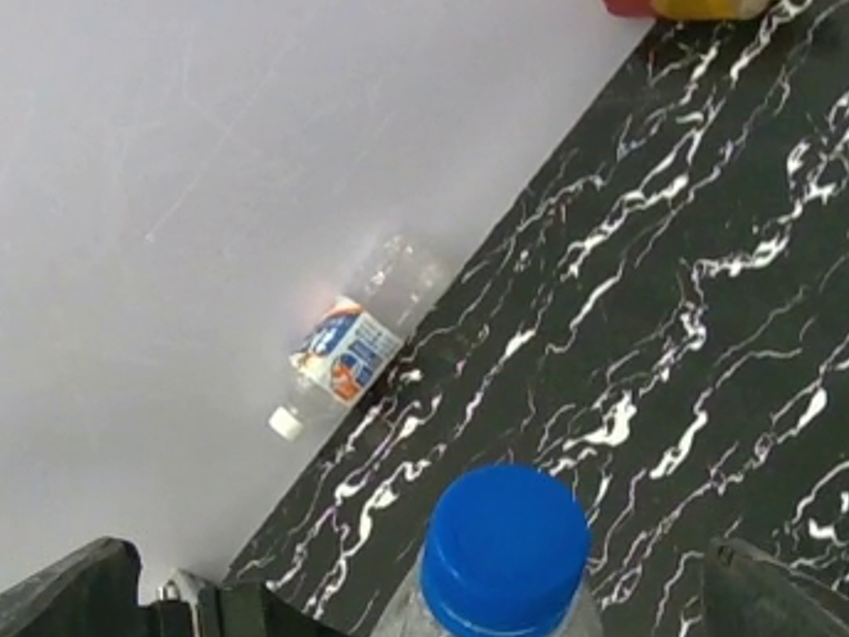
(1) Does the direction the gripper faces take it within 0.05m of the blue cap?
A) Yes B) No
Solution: A
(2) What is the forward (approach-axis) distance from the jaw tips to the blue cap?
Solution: 0.016m
